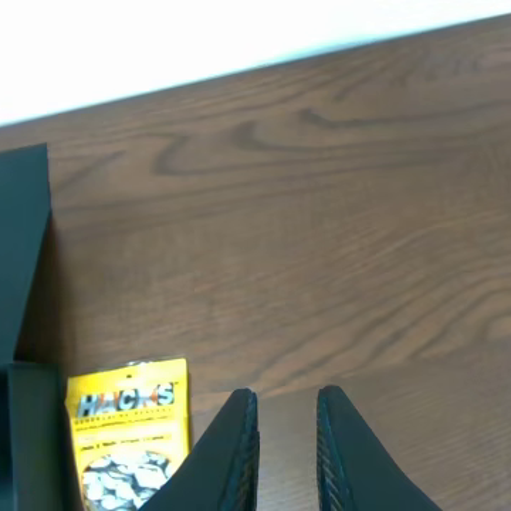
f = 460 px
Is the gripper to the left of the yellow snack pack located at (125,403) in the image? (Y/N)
N
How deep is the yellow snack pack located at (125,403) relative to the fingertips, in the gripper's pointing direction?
~25.3 centimetres
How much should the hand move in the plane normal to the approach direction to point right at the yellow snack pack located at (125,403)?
14.5 centimetres left, 23.0 centimetres down
